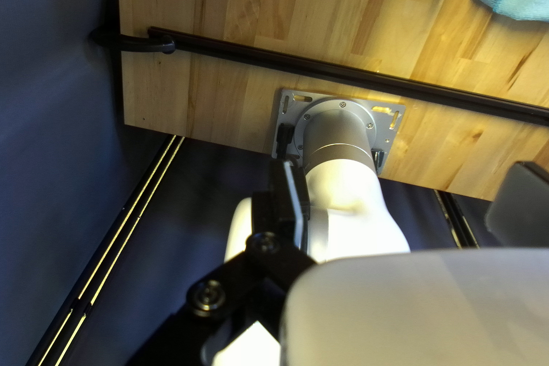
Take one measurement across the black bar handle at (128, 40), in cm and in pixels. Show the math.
Actual span ≈ 11.9 cm
Edge pixels: (89, 35), (175, 47)
Span in pixels = √((175 - 89)² + (47 - 35)²) = 87 px
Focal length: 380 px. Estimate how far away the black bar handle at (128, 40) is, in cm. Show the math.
Distance = focal length · actual span / span in pixels = 380 · 11.9 / 87 = 52.0 cm
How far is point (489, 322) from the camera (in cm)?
6.5
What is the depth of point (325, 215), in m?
0.356
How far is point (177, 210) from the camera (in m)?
0.853
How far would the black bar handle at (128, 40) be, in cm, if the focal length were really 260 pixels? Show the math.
Distance = focal length · actual span / span in pixels = 260 · 11.9 / 87 = 35.6 cm
